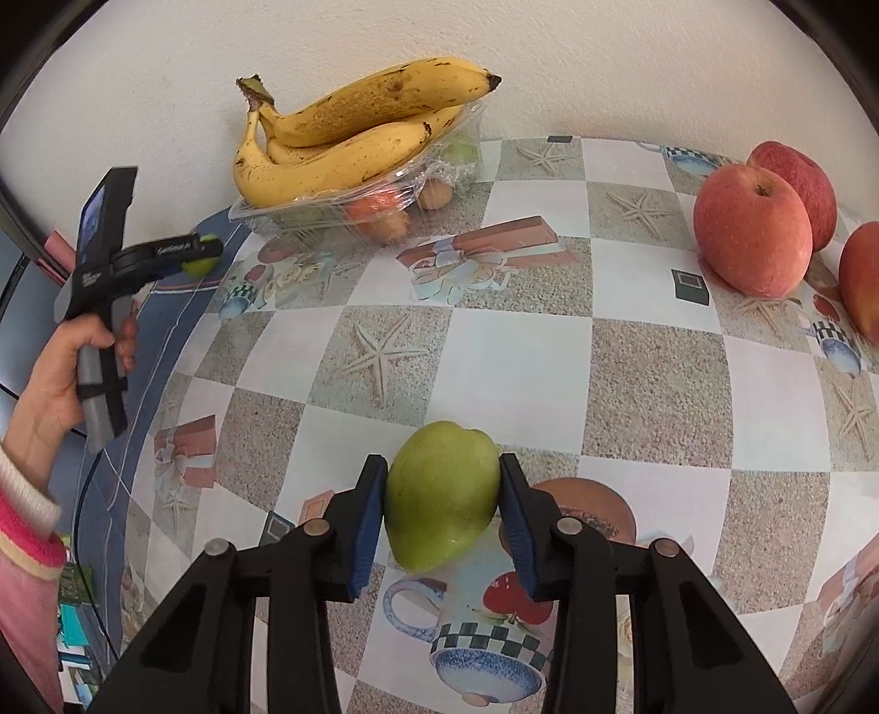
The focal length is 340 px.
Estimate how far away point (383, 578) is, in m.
0.123
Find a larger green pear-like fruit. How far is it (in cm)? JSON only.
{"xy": [441, 502], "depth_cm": 9.6}
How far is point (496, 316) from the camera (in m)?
0.158
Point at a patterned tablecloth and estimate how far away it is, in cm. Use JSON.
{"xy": [516, 358], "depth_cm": 14.6}
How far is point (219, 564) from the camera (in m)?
0.059
